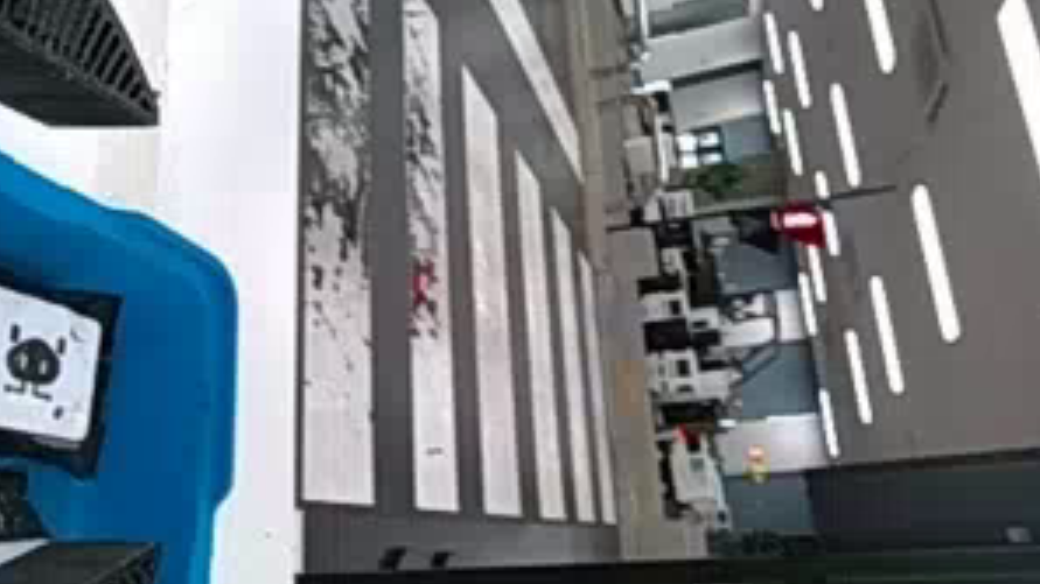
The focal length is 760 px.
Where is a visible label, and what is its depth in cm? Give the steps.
Position in the image: (19, 375)
Edges: (12, 428), (38, 301)
Apparent size = sqrt((38 - 12)^2 + (428 - 301)^2) = 130 px
True size: about 5.4 cm
Distance from the camera = focal length * true size / apparent size = 760 * 5.4 / 130 = 31.6 cm
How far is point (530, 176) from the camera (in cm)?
478.4
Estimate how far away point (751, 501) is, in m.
7.343
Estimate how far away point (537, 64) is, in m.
5.486
